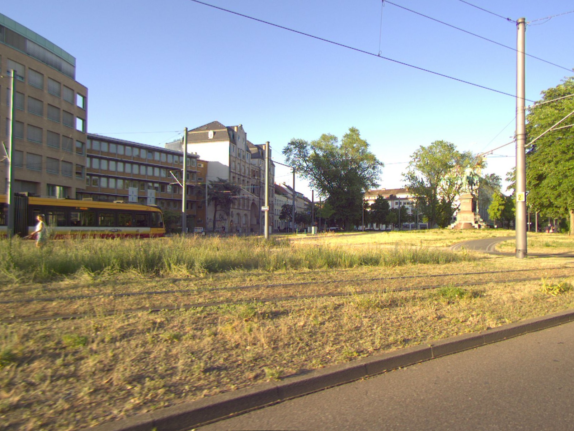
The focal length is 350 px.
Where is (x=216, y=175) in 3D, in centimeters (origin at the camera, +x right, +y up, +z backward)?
(-1553, 838, -7707)

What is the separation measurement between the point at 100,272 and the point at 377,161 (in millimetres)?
75151

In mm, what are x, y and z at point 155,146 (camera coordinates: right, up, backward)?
(-25909, 13126, -68208)

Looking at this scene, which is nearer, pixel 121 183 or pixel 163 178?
pixel 121 183

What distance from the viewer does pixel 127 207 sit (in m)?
31.5

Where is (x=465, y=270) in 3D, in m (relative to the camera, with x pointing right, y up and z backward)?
(5.82, -1.72, -11.87)

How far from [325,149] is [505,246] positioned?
48134 millimetres

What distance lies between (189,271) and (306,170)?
64.0m

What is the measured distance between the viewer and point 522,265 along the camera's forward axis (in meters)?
13.5

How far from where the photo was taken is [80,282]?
7.36m

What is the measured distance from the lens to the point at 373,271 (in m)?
10.7

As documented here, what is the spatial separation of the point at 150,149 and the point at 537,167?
205ft

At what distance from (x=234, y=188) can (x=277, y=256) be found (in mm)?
65912

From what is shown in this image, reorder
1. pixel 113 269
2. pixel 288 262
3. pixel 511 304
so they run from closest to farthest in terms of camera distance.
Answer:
pixel 511 304, pixel 113 269, pixel 288 262

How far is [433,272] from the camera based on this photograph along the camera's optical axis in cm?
1113

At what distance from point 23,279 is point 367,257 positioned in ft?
34.0

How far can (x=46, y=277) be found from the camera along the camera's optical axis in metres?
7.70

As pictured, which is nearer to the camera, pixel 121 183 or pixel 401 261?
pixel 401 261

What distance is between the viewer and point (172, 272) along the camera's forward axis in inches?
349

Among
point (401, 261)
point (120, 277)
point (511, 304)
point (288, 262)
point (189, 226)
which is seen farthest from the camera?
point (189, 226)

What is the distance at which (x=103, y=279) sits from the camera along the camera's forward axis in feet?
25.3

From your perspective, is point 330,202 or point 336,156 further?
point 330,202

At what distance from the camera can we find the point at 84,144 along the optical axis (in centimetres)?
5448
